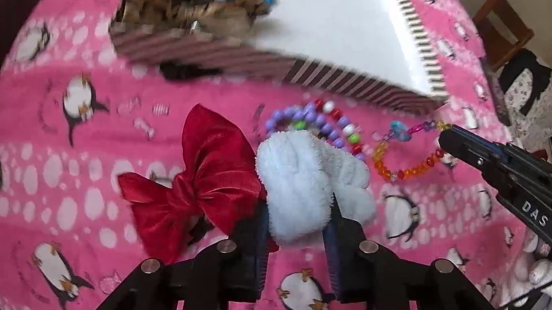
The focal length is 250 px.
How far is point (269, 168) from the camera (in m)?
0.108
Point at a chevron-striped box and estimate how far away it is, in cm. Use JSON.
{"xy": [351, 38], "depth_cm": 27.1}
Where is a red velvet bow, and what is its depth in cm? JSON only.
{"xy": [220, 186], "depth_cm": 11.7}
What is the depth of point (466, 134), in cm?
16.3
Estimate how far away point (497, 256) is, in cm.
26.6
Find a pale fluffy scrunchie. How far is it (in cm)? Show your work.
Position in the image: (302, 171)
Edges: (304, 130), (325, 225)
Span in pixels = sqrt((325 - 304)^2 + (225 - 130)^2) = 97 px
Actual span: about 4.5 cm
Distance from the camera = focal length * actual span / span in pixels = 250 * 4.5 / 97 = 11.6 cm
